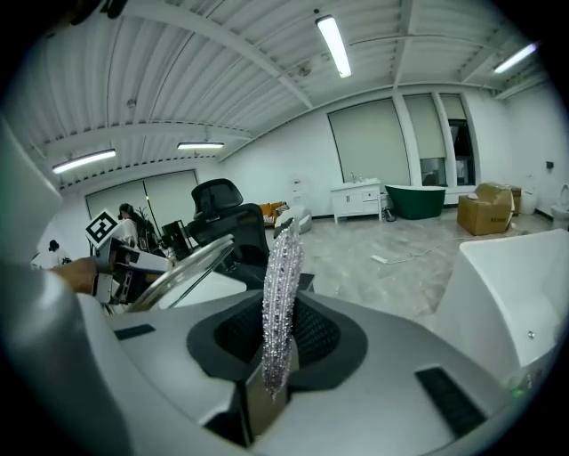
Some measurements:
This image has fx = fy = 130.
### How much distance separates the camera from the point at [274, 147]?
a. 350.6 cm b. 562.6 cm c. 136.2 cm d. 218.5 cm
a

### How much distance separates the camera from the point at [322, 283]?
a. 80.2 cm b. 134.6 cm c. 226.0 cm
b

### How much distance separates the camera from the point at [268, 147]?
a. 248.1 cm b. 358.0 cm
b

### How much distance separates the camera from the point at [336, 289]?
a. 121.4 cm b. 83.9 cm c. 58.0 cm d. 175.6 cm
a

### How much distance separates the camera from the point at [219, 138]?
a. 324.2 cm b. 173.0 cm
a

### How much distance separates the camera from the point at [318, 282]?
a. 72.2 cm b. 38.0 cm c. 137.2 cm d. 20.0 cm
c

